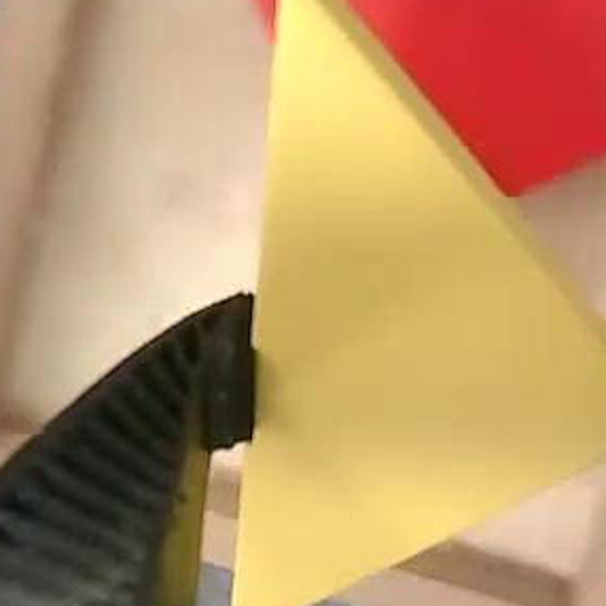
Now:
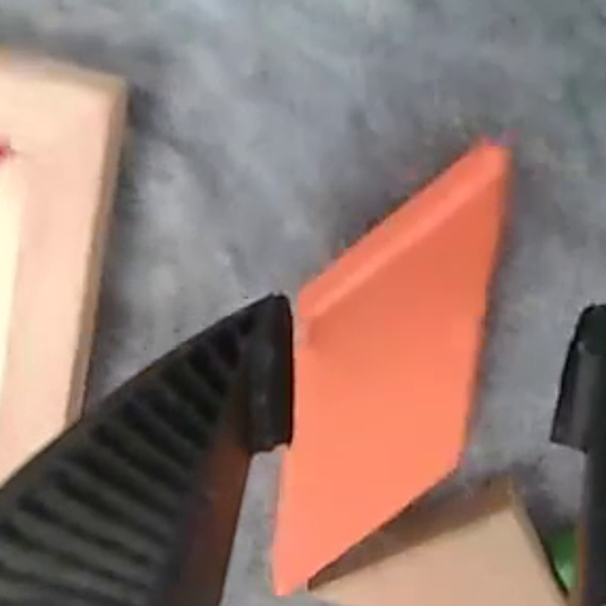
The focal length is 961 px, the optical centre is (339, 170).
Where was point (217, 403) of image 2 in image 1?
on the gripper
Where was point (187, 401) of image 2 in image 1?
on the gripper
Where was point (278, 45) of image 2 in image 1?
out of view
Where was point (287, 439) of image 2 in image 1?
on the gripper
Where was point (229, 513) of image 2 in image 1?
on the gripper
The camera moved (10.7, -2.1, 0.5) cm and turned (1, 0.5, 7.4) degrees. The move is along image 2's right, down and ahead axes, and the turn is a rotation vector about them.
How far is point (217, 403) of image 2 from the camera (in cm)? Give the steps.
In image 1: it moves with the camera, so can't triangulate
Depth ≈ 10.4 cm
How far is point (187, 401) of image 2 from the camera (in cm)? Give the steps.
In image 1: it moves with the camera, so can't triangulate
Depth ≈ 10.4 cm
